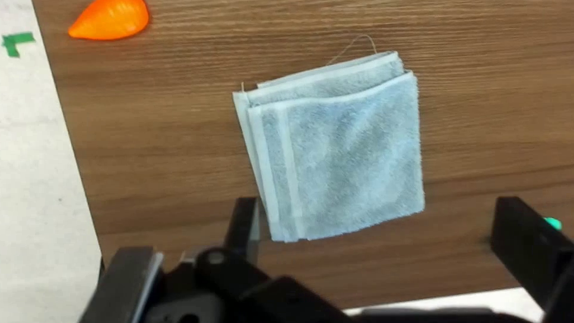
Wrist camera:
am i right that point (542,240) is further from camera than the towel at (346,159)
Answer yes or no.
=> No
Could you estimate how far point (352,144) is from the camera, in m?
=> ~0.451 m
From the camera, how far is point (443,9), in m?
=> ~0.421 m
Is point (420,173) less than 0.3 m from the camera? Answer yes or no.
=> No
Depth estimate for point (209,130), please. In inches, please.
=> ~17.9 in
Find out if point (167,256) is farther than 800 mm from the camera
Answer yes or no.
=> No
